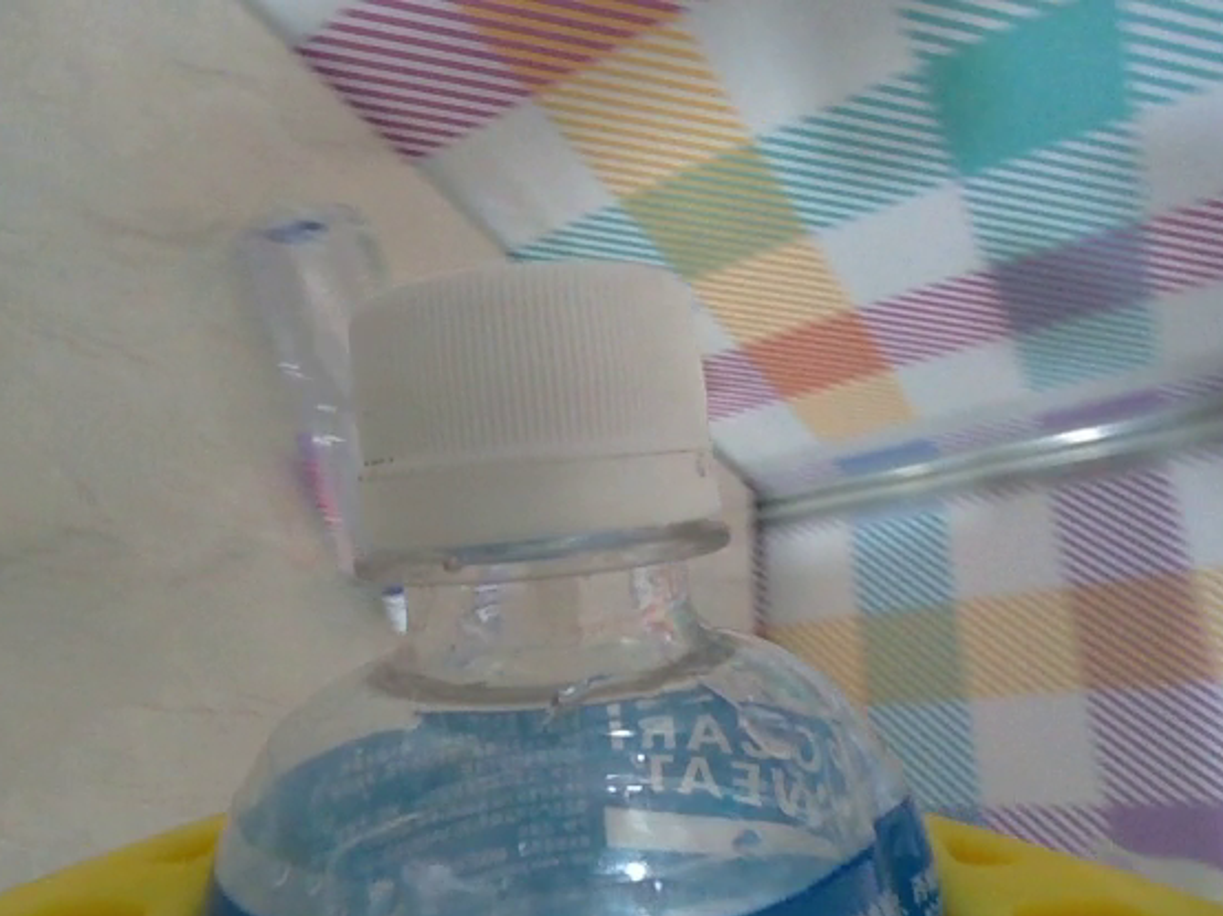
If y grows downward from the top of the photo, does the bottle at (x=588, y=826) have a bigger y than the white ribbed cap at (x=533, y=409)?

yes

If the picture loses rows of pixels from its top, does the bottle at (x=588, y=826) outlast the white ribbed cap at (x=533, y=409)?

yes

